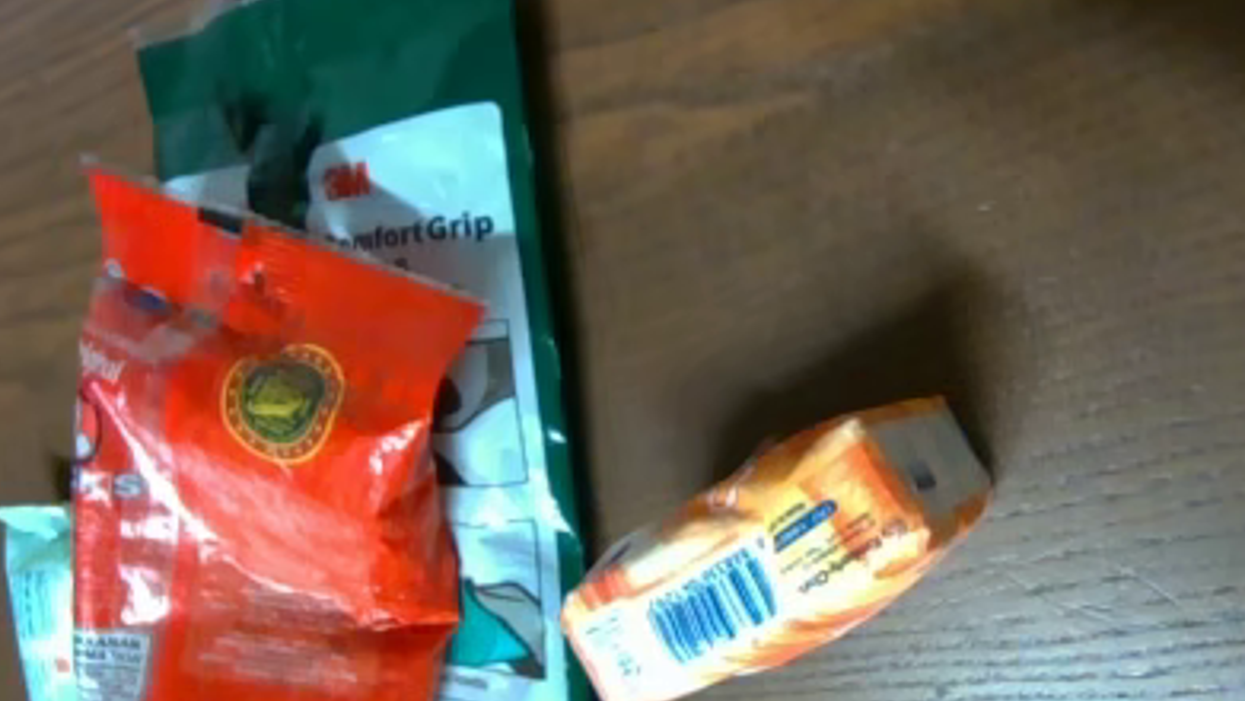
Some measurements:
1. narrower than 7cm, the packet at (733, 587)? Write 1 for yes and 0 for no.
1
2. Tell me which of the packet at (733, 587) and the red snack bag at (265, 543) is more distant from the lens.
red snack bag
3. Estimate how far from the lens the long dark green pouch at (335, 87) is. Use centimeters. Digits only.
25.4
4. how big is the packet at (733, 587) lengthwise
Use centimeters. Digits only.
8.2
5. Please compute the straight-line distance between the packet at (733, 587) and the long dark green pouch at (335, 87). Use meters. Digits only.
0.168
